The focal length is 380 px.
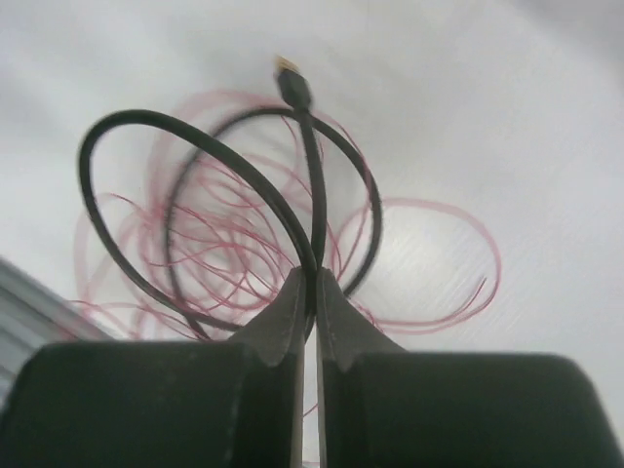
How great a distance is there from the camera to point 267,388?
44mm

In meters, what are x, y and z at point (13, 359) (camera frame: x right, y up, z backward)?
(-0.243, -0.097, -0.304)

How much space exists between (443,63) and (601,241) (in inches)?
7.11

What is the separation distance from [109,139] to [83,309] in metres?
0.135

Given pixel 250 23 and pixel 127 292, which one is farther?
pixel 127 292

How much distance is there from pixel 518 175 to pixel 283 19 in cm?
20.3

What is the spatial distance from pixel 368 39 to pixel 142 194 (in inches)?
7.80

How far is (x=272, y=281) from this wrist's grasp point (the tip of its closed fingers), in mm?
148

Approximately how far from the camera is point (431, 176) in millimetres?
280

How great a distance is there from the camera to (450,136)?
0.275m

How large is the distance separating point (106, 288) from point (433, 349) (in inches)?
10.35

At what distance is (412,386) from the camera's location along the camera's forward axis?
0.032 m

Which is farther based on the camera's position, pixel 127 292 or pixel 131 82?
pixel 127 292

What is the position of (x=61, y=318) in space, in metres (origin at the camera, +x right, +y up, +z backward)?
(-0.201, -0.063, -0.301)

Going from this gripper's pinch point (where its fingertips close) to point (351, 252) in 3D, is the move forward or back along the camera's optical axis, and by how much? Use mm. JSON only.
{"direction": "forward", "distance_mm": 141}

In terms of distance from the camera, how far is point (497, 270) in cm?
29.2

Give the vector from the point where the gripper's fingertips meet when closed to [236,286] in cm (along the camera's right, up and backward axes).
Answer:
(-5.8, -1.9, -14.5)

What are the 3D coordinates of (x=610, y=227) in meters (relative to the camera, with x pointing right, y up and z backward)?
(0.226, 0.009, -0.286)

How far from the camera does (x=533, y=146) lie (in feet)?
0.906

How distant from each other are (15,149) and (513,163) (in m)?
0.368

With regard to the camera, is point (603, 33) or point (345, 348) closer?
point (345, 348)

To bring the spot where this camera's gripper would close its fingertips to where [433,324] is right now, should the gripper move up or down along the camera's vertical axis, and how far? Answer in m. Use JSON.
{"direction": "down", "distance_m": 0.050}

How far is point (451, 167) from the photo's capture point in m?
0.279

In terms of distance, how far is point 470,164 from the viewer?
0.914ft

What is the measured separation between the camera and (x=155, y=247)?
0.290 meters
